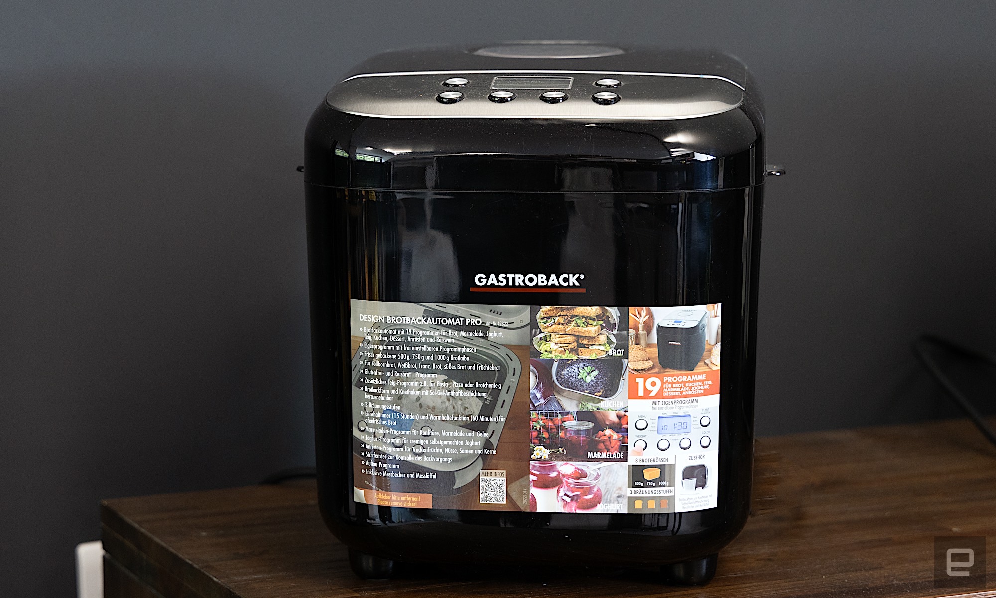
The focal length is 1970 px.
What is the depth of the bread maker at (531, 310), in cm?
111.1
